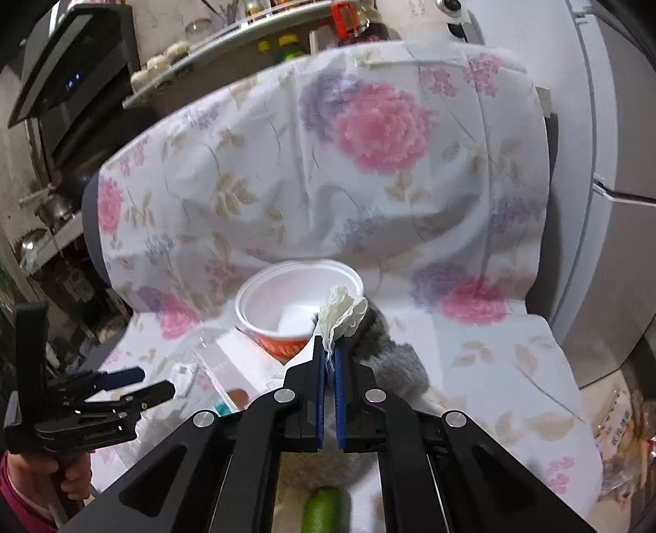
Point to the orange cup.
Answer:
(282,305)

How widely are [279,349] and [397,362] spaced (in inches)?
4.72

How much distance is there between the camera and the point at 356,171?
0.918 feet

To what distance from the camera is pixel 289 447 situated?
62 millimetres

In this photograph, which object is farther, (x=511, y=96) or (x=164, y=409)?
(x=164, y=409)

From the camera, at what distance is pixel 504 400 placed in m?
0.18

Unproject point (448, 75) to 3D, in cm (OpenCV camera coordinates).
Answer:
(13.7, -22.2, 21.4)

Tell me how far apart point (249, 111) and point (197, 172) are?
0.11 metres

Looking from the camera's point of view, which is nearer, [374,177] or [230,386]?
[230,386]

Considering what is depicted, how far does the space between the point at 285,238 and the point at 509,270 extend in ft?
0.98

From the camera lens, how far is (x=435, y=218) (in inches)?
11.01

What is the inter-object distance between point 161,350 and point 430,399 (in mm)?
424

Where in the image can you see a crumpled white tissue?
[342,311]

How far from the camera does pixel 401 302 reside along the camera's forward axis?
348 millimetres

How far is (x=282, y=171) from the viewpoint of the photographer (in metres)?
0.29

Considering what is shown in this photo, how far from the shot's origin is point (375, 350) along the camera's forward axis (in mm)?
229

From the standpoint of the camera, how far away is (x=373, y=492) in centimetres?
15.1

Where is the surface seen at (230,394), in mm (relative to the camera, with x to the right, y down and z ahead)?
(-99, 128, 225)

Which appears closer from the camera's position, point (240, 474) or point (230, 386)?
point (240, 474)
